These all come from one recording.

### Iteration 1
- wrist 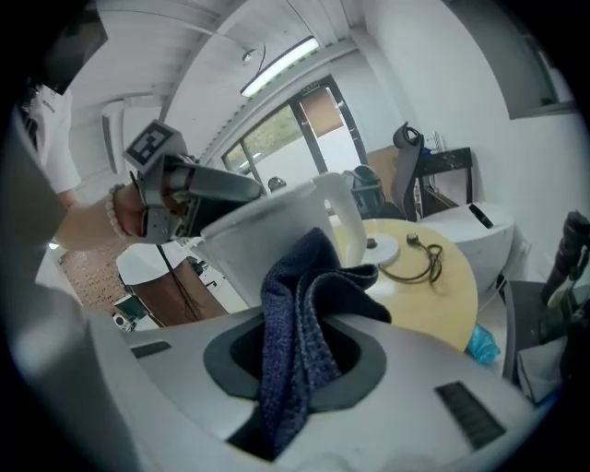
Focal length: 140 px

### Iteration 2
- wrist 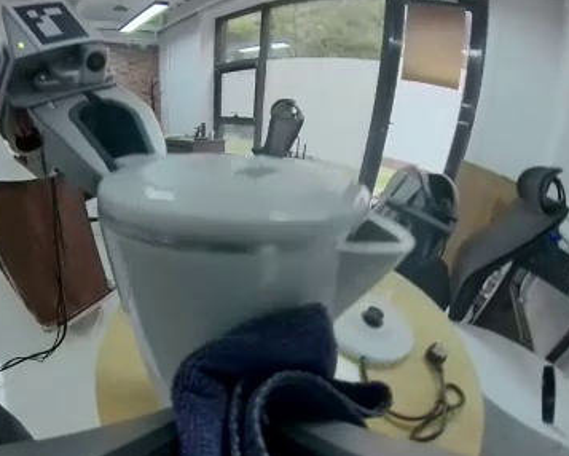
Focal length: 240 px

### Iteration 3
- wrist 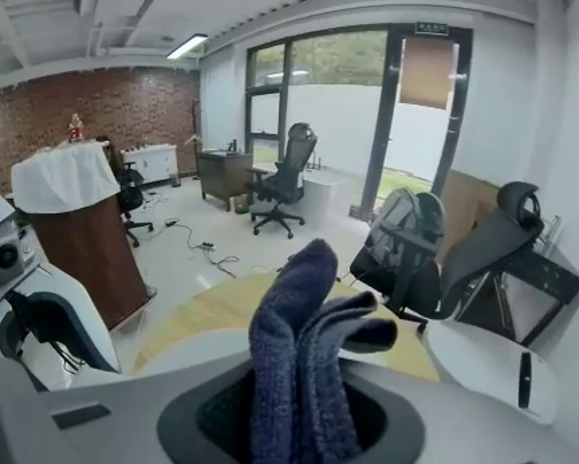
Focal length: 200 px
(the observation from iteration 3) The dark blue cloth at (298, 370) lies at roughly 6.9 centimetres from the camera.
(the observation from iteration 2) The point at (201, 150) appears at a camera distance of 253.5 centimetres.
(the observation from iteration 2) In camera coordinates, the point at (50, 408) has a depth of 48.3 centimetres.
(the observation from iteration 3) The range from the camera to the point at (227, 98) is 335.3 centimetres.
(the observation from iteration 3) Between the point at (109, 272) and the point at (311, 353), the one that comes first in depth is the point at (311, 353).
